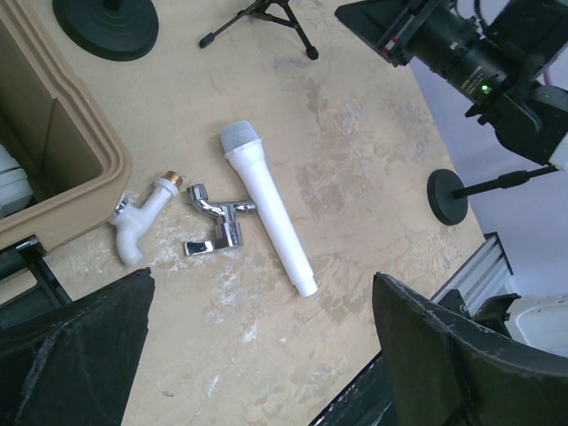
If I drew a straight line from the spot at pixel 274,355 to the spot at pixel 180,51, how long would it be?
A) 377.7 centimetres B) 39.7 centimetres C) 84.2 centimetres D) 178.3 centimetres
B)
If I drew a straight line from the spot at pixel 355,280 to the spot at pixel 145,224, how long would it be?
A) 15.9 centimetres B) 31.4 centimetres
B)
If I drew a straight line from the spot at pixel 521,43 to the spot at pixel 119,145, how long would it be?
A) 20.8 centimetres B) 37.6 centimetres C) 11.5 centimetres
B)
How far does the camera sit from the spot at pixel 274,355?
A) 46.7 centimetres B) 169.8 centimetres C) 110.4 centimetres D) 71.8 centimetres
A)
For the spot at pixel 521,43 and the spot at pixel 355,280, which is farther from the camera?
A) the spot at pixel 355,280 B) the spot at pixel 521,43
A)
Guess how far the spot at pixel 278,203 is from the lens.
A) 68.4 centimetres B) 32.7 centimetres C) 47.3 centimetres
C)
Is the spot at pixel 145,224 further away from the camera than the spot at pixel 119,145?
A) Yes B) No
A)
